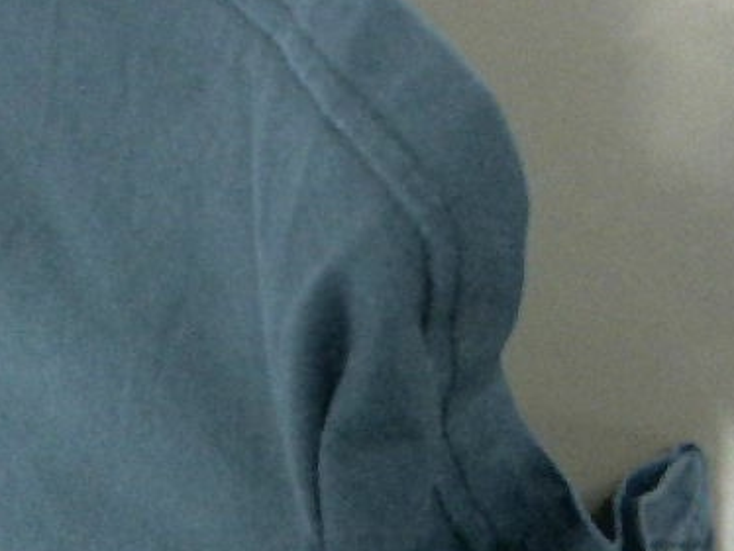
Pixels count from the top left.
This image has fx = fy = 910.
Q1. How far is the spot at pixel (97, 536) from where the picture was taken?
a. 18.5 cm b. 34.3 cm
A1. a

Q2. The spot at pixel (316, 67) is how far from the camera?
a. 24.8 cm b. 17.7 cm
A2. b

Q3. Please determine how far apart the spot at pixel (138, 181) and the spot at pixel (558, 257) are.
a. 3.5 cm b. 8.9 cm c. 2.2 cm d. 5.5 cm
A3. b

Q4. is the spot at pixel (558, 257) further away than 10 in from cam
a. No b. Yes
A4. a

